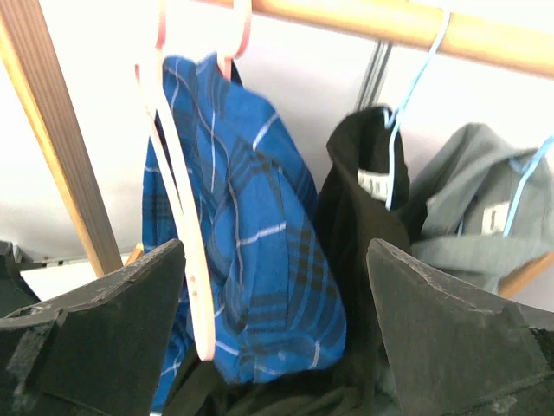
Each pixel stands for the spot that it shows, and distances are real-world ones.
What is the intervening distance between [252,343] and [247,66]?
1.637 feet

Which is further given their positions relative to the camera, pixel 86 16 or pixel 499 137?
pixel 86 16

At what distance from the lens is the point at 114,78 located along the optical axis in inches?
21.46

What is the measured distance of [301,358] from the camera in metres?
0.263

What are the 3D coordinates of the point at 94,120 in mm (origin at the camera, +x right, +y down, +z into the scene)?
(-322, -151, 583)

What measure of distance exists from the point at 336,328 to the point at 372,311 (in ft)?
0.094

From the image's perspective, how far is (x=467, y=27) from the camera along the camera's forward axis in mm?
218

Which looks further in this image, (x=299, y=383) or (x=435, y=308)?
(x=299, y=383)

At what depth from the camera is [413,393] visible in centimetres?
10.0

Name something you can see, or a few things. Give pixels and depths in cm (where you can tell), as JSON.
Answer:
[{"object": "bare pink hanger", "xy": [182, 224]}, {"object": "blue plaid shirt", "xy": [250, 261], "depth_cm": 23.9}, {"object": "grey shirt", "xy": [467, 208], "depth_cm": 37.9}, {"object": "black shirt", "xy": [355, 200], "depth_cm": 26.4}]

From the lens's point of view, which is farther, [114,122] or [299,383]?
[114,122]

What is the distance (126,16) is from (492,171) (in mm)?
532

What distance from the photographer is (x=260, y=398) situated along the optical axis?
378mm

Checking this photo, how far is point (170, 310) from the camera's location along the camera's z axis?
126 millimetres

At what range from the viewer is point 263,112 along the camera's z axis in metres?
0.251

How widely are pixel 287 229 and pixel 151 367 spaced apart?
0.443ft

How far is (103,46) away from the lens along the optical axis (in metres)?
0.512

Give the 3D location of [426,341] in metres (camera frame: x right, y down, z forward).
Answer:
(0.040, 0.036, 0.091)
